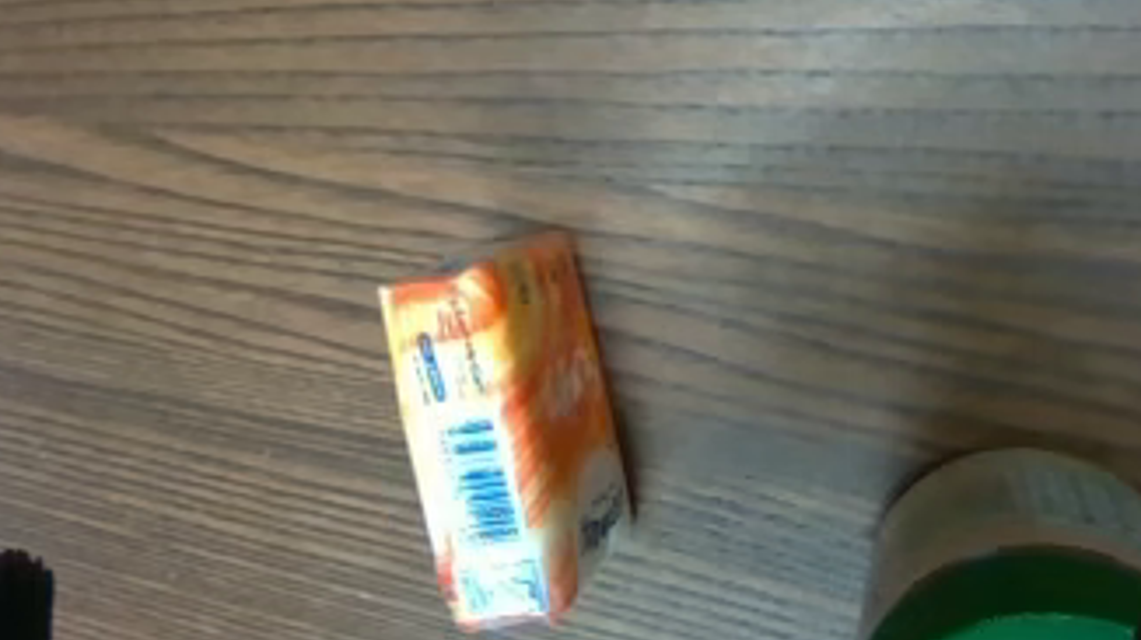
Query: how big is the orange pack lengthwise
Measure in centimetres.
Result: 7.4 centimeters.
Query: Depth reading at the orange pack? Measure in centimetres.
Result: 22.4 centimeters.
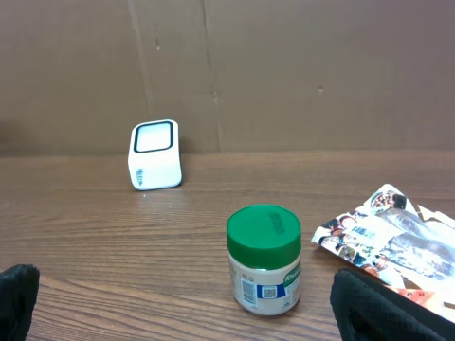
Query: how big is the jar lengthwise
Measure in centimetres.
Result: 10.0 centimeters.
Query: Depth reading at the white barcode label at 248,288? Measure in centimetres.
Result: 27.3 centimeters.
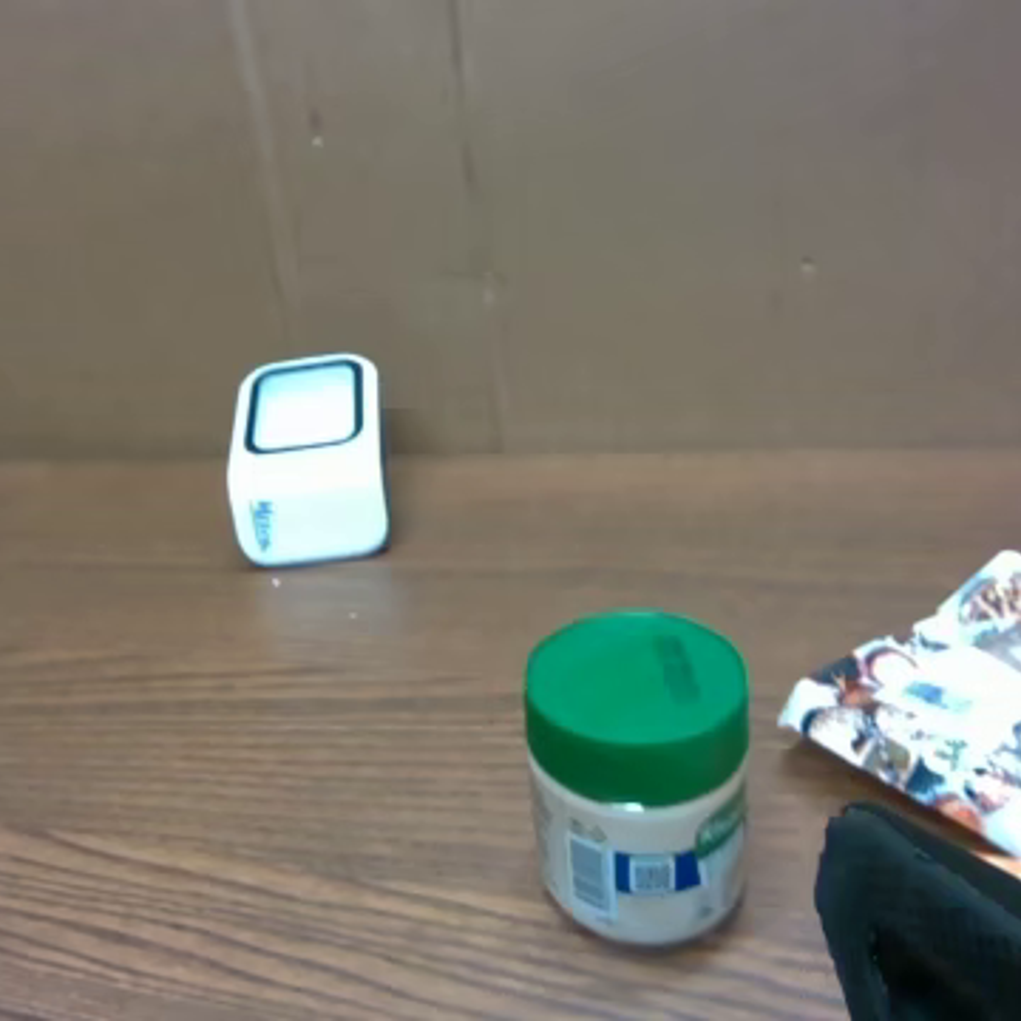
Query: Depth reading at the jar? Measure in centimetres.
Result: 27.2 centimeters.
